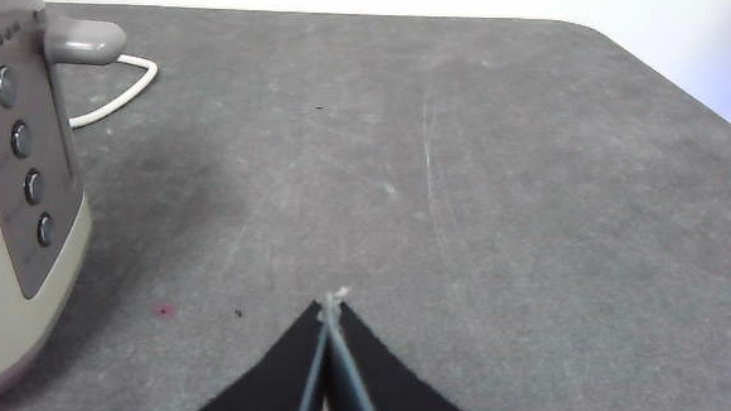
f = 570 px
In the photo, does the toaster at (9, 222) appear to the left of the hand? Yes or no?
yes

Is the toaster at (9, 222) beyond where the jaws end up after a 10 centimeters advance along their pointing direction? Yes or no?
no

